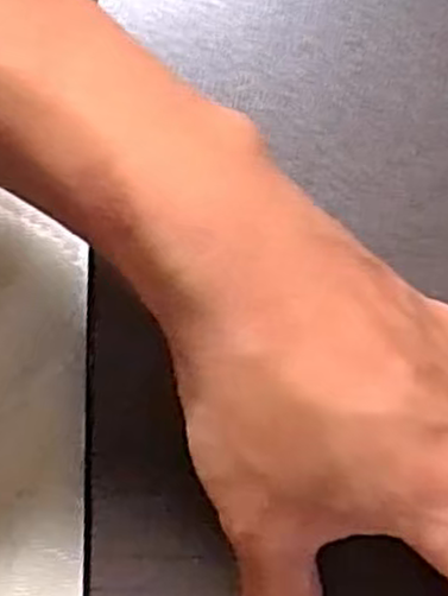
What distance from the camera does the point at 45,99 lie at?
0.604 ft

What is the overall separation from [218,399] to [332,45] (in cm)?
13.9

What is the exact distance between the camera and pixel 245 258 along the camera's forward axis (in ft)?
0.629

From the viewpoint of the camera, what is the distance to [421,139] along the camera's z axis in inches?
10.75

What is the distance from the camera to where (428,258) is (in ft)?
0.873

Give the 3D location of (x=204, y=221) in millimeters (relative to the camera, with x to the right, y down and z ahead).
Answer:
(-4, -17, 189)

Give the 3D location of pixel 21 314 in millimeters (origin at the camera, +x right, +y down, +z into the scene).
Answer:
(-66, 5, 290)

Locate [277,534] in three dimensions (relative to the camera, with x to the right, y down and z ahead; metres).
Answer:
(0.013, 0.055, 0.208)

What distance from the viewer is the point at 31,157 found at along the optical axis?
19.1 cm

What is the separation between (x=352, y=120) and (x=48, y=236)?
0.108 meters

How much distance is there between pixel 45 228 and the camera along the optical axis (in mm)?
292

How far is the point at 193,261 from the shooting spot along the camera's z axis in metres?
0.188

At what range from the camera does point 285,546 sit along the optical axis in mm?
210

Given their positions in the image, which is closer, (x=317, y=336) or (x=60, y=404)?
(x=317, y=336)

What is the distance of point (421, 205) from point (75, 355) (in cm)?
12.1

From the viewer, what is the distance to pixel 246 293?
0.624ft

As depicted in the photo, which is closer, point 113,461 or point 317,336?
point 317,336

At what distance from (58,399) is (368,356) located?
0.401 ft

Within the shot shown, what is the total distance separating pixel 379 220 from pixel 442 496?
101 mm

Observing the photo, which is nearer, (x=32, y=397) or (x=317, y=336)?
(x=317, y=336)

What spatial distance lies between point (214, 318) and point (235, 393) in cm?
1.8
